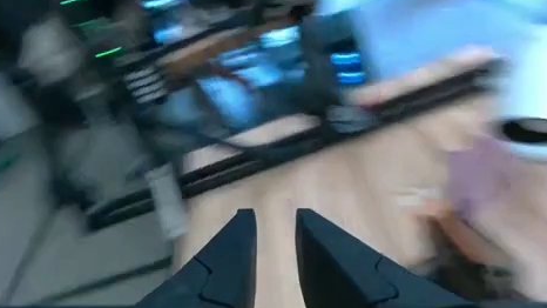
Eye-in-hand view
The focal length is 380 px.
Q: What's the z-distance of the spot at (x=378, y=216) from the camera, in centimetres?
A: Depth: 64.4 cm.
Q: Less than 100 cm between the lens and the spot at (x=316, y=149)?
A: yes
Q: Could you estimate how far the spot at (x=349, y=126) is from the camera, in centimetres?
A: Looks like 82.0 cm.
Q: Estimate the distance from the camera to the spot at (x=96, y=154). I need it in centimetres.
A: The spot at (x=96, y=154) sits about 307.1 cm away.
